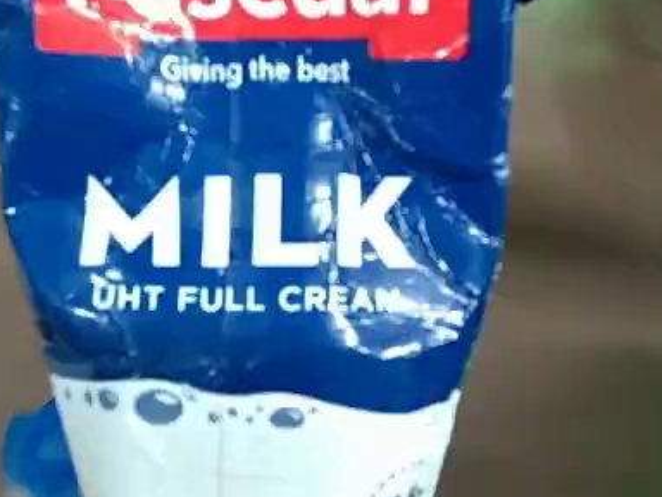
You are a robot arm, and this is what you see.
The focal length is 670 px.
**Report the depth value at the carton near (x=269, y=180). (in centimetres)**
7.5 centimetres

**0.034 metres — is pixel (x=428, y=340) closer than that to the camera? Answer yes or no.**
No

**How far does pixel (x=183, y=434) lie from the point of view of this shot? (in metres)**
0.078 metres

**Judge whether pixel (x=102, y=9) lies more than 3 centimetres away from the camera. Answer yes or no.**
Yes

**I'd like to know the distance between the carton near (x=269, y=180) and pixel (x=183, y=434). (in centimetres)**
3.2 centimetres

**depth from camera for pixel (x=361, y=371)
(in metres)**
0.077 metres

